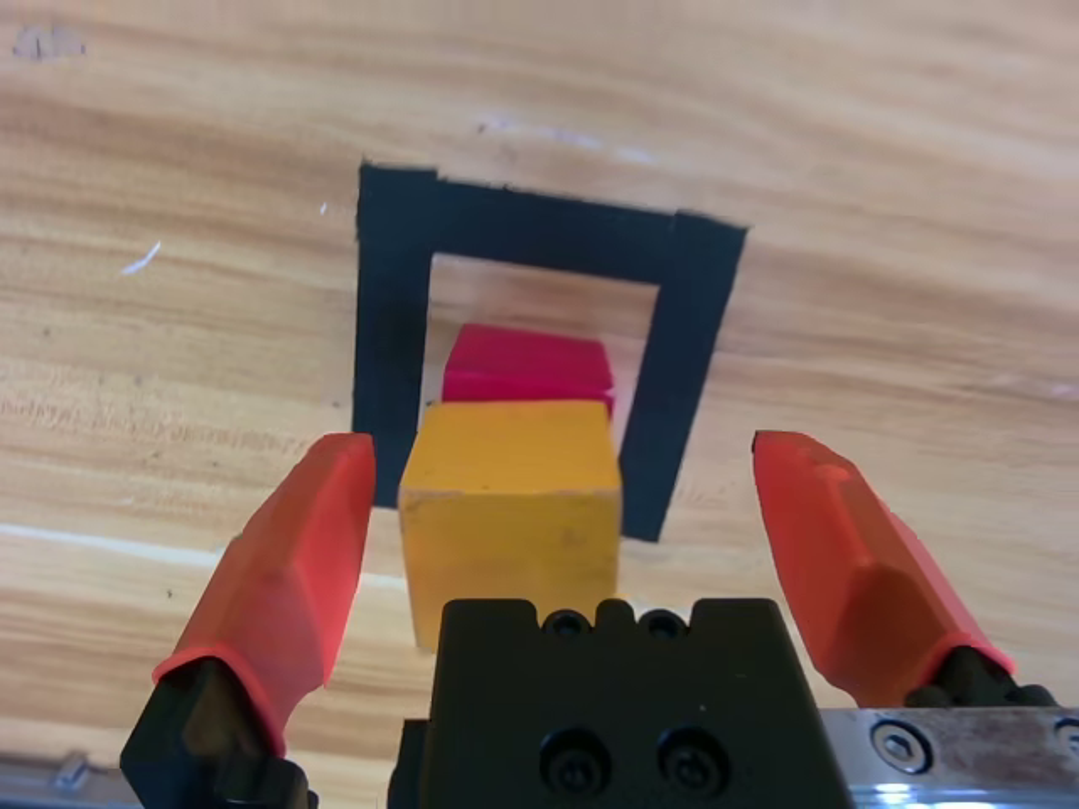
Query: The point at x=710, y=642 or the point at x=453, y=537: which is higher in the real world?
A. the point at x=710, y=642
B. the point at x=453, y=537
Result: A.
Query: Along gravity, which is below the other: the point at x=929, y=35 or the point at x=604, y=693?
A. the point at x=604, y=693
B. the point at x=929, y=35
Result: B.
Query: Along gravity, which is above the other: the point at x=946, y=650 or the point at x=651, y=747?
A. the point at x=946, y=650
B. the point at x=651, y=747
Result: B.
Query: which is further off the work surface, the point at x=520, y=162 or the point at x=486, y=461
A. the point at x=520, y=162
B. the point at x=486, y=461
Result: B.
